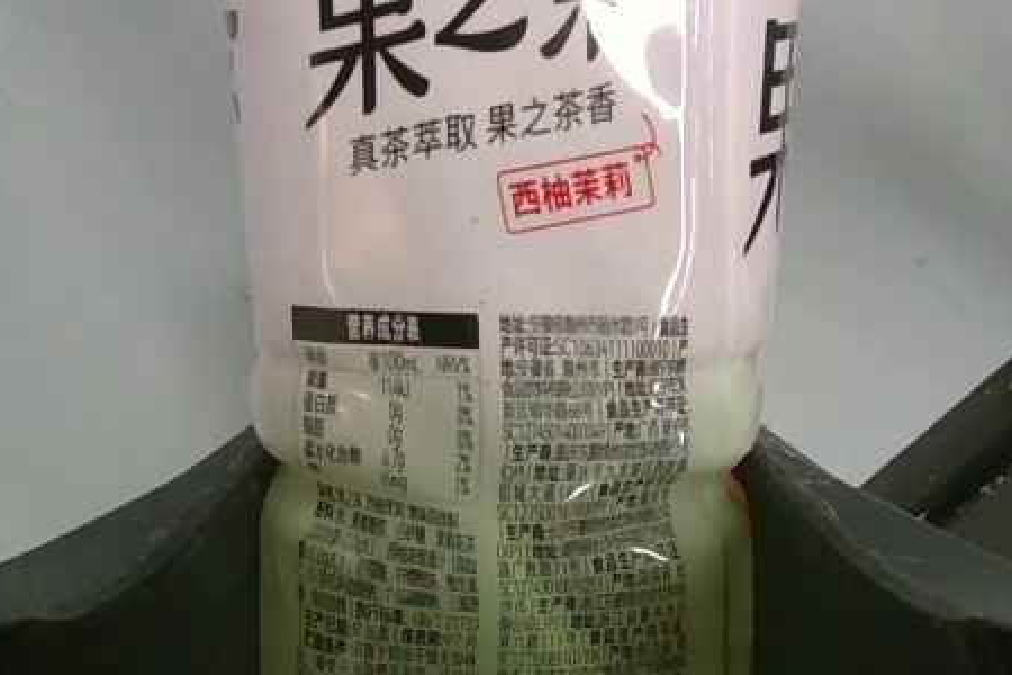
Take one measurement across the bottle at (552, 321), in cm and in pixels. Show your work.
Physical size ≈ 6.5 cm
Opposite edges: (257, 321), (765, 321)
Size in pixels = 765 - 257 = 508 px
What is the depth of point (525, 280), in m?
0.105
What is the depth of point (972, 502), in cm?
36.5
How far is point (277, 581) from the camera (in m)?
0.115
